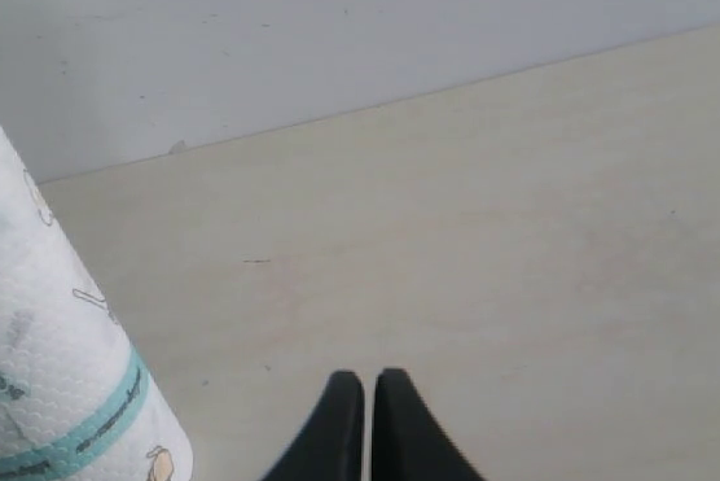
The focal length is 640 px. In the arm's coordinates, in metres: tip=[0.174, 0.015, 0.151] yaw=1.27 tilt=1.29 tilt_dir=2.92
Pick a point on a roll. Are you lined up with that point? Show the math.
Roll: pixel (53, 428)
Where the gripper would land, going straight down: below the picture
Offset right in the picture: about -0.157 m
Offset up in the picture: about 0.090 m
Picture right, in the arm's axes = (cos(yaw), sin(yaw)) = (cos(1.27), sin(1.27)) = (0.296, 0.955)
Picture up, in the arm's axes = (-sin(yaw), cos(yaw)) = (-0.955, 0.296)
Move = offset right * picture right + offset up * picture up = -0.157 * (0.296, 0.955) + 0.090 * (-0.955, 0.296) = (-0.132, -0.123) m
Target = tip + move = (0.174, 0.015) + (-0.132, -0.123) = (0.042, -0.108) m
Length of the move = sqrt((-0.132)^2 + (-0.123)^2) = 0.180 m
Lined up (within 0.02 m)? 0.180 >= 0.02, so no
